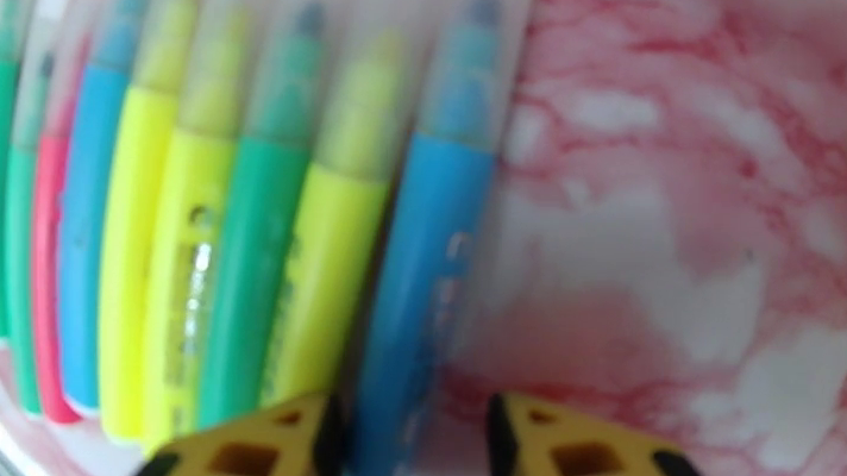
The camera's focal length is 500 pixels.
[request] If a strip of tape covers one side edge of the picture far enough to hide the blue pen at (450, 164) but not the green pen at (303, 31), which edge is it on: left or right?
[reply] right
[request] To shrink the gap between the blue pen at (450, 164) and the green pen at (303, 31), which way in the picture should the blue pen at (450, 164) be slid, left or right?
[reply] left
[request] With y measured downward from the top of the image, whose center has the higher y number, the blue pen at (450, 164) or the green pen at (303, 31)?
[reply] the blue pen
